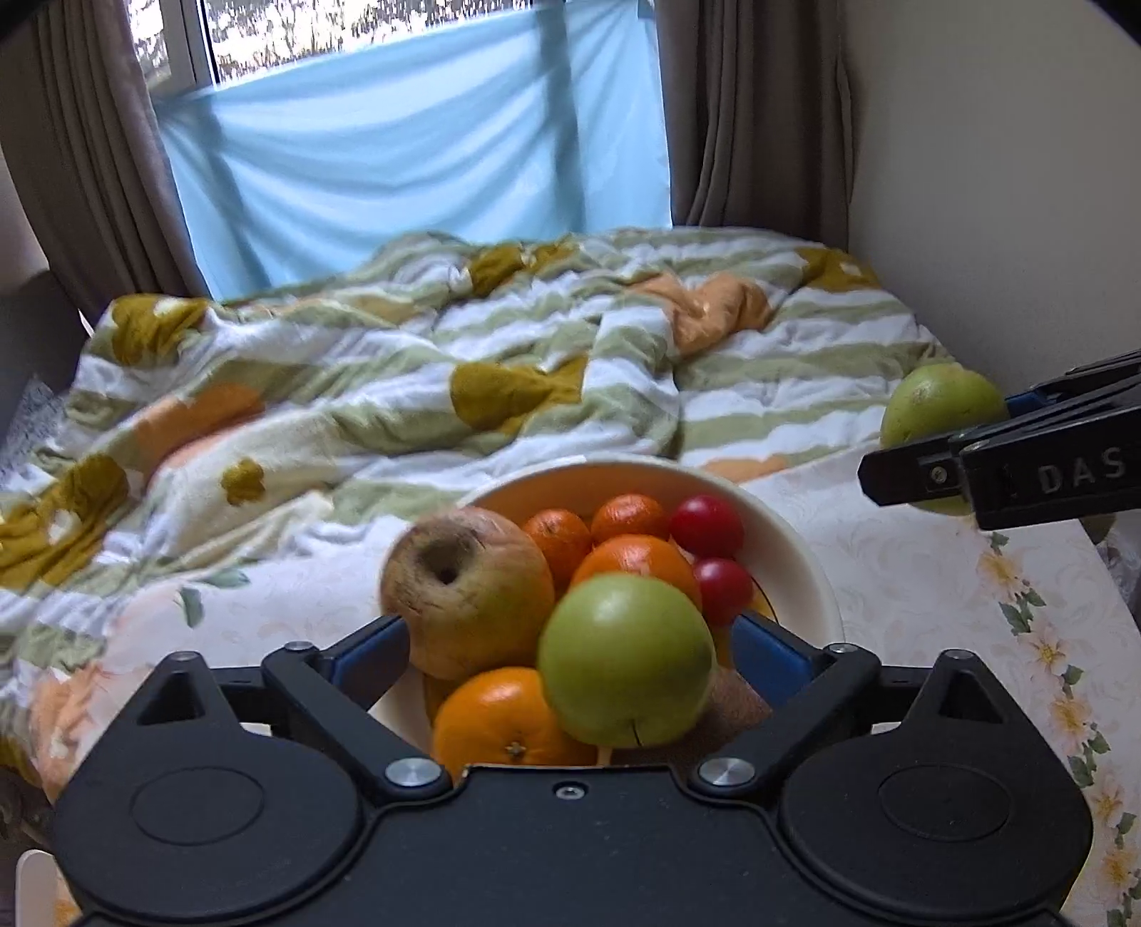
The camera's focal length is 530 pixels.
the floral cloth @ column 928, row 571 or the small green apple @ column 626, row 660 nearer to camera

the small green apple

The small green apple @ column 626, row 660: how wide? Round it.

approx. 5cm

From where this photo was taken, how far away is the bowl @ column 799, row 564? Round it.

approx. 22cm

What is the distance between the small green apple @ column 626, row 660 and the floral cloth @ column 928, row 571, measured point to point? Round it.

approx. 20cm

